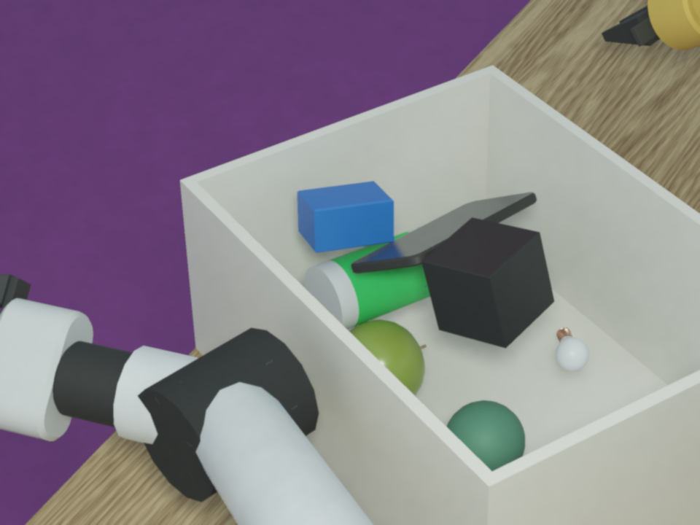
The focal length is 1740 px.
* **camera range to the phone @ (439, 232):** 1.33 m
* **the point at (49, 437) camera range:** 1.23 m
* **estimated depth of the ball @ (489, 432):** 1.28 m
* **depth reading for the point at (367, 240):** 1.34 m
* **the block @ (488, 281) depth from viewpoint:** 1.23 m
